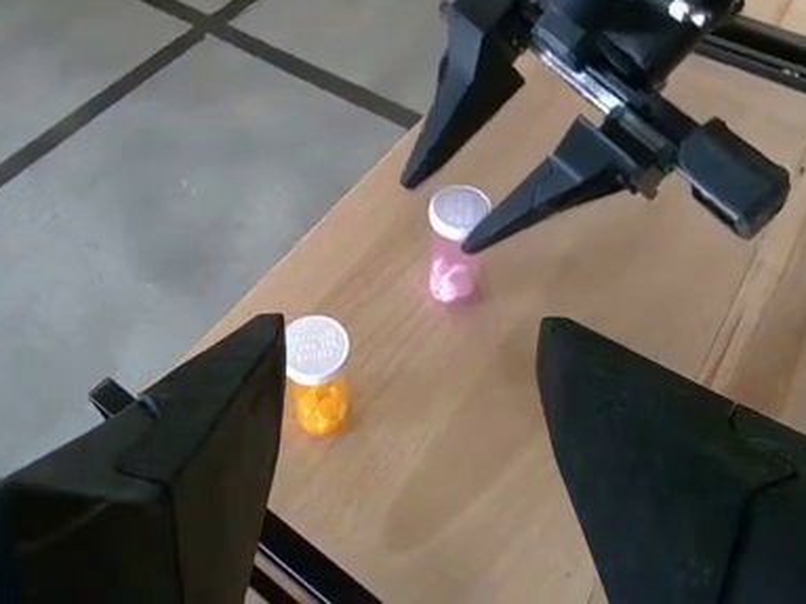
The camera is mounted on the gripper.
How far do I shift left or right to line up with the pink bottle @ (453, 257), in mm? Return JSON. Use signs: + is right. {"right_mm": 30}
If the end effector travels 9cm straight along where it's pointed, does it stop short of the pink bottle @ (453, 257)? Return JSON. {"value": true}
